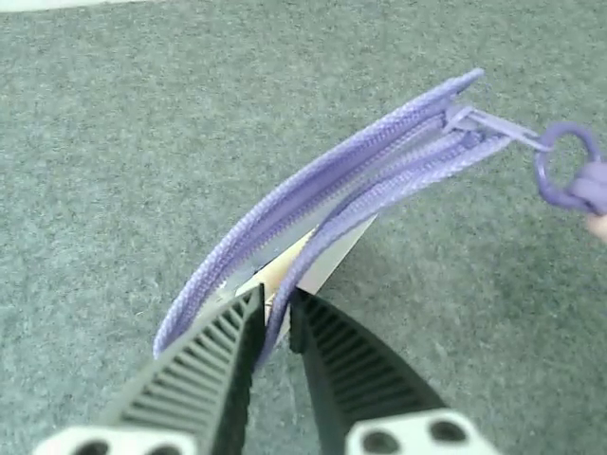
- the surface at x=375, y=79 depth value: 333 mm
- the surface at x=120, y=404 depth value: 83 mm
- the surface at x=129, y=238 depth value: 269 mm
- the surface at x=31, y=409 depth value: 234 mm
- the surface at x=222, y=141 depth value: 298 mm
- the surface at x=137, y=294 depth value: 262 mm
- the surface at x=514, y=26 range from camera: 371 mm
